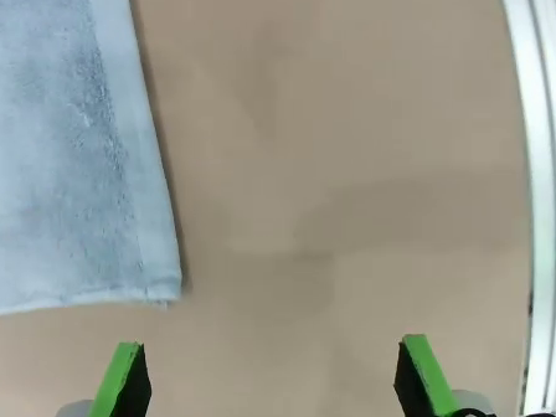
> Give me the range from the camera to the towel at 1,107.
Approx. 19 cm.
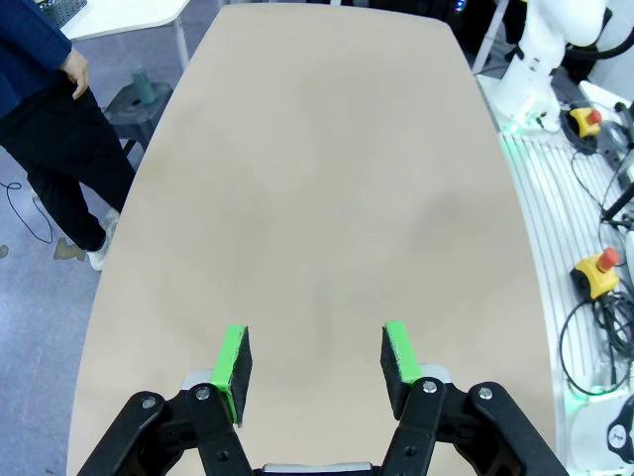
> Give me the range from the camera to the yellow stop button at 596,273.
Approx. 54 cm.
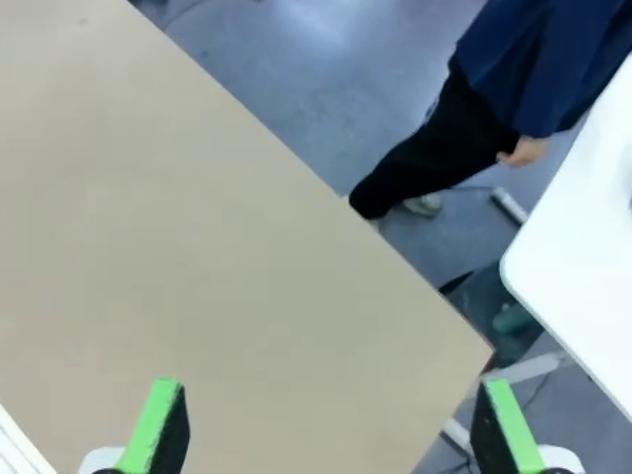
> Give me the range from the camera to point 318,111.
Approx. 209 cm.
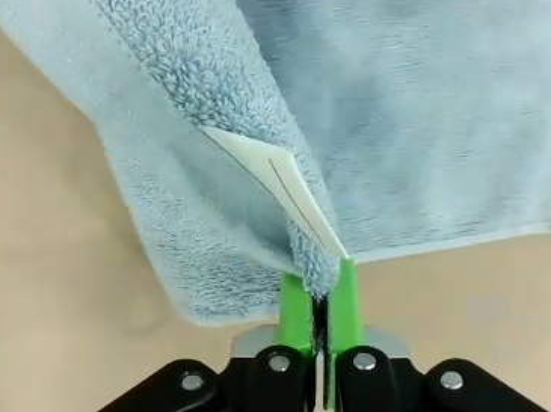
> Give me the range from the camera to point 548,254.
Approx. 26 cm.
